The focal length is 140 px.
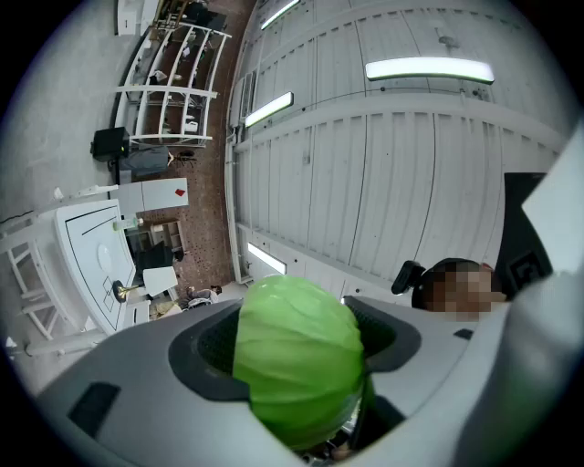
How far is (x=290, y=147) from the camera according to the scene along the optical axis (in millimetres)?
2043

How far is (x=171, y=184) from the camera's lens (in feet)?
6.41

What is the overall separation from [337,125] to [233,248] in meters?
3.58

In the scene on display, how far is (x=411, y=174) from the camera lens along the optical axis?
3.506 feet

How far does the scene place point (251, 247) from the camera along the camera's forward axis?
283.8cm

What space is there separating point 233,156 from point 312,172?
2558mm

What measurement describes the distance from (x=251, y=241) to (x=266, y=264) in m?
0.79

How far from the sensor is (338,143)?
1515 mm

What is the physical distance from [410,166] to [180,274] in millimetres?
4774

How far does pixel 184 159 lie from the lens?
2.14 metres

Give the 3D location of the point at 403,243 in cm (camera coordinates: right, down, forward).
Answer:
(118.2, 11.2, 126.4)

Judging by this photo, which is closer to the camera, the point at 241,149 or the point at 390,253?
the point at 390,253

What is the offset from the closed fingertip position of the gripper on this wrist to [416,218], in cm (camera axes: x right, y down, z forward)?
(123.1, -20.8, 101.9)

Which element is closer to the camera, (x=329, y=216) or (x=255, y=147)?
(x=329, y=216)

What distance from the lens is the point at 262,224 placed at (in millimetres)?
3046

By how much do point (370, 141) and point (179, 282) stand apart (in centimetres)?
476.2

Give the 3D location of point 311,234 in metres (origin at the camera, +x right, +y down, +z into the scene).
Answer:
(0.268, 0.019, 2.130)

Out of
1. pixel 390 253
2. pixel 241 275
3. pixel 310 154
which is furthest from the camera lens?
pixel 241 275

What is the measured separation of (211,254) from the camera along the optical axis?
135.01 inches

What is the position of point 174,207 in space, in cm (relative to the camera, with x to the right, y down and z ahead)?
(-271.3, -59.6, 253.0)

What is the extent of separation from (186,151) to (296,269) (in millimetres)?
3251

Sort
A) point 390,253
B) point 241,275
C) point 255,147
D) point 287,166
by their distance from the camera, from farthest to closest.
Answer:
point 241,275, point 255,147, point 287,166, point 390,253

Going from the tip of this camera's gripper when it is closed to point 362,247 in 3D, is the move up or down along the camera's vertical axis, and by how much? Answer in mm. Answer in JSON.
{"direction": "down", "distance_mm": 121}

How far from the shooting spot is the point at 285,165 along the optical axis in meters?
2.21

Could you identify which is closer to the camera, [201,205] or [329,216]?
[329,216]

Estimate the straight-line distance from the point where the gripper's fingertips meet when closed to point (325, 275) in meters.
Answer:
2.13

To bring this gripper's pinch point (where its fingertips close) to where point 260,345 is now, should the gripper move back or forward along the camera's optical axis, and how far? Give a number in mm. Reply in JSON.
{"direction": "back", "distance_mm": 47}
